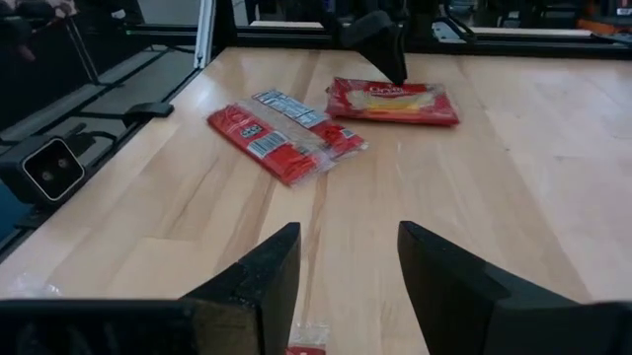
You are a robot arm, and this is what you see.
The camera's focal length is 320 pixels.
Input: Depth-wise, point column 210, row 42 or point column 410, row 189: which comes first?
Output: Point column 410, row 189.
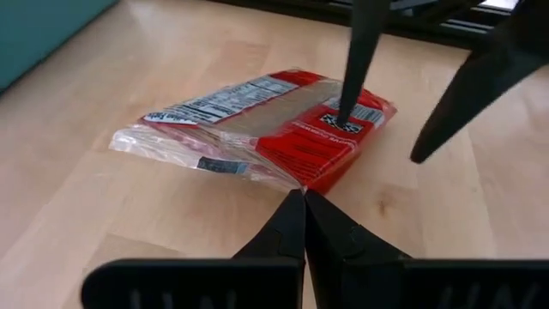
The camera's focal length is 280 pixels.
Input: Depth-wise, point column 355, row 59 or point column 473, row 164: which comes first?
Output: Point column 355, row 59.
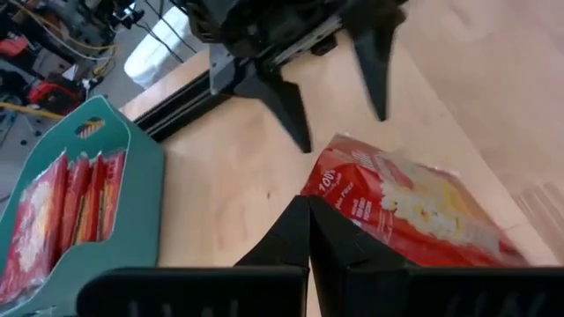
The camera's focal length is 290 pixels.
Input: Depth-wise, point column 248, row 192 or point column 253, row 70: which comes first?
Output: Point column 253, row 70.
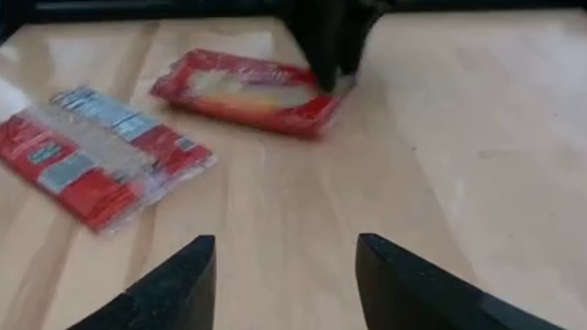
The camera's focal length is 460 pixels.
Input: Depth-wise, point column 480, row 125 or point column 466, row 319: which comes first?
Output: Point column 466, row 319.
